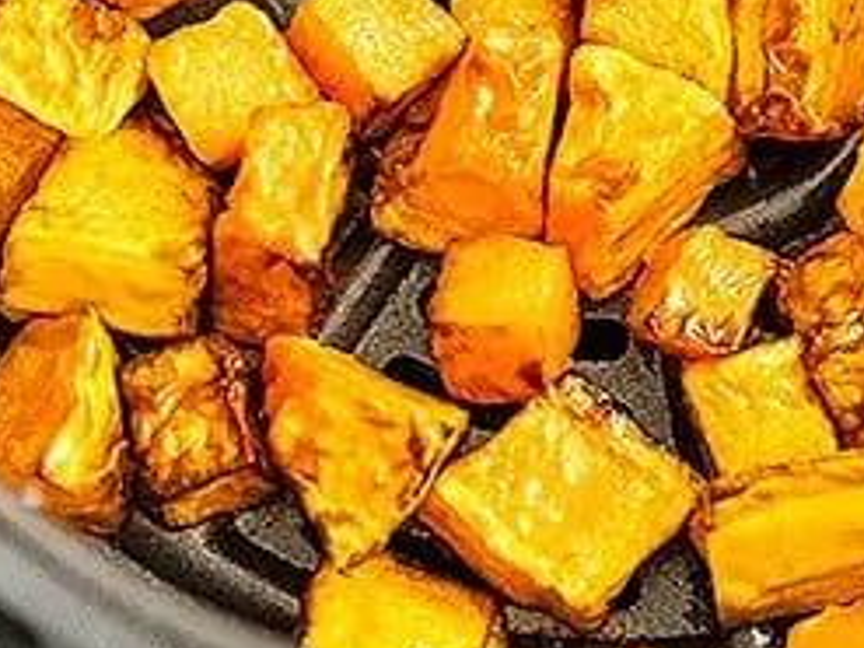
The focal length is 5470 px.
Prompt: What distance is there between the browned squash cube located at (561, 506) and the surface at (183, 534), in centimetres? Round it.
Response: 6 centimeters.

Prompt: Can you tell how far the browned squash cube located at (561, 506) is from the camera, in centimetres? Round it.
Response: 68 centimeters.

Prompt: From this vantage point, how far off is the surface at (743, 148), in centimetres? Round it.
Response: 72 centimeters.

Prompt: Estimate depth: the surface at (183, 534). [centimetres] Round it.
Response: 70 centimeters.

Prompt: What depth does the camera see the surface at (830, 404) at, in centimetres? Round it.
Response: 69 centimeters.

Prompt: Let me know whether the surface at (215, 502) is farther from the camera than 200 centimeters.
Response: No.

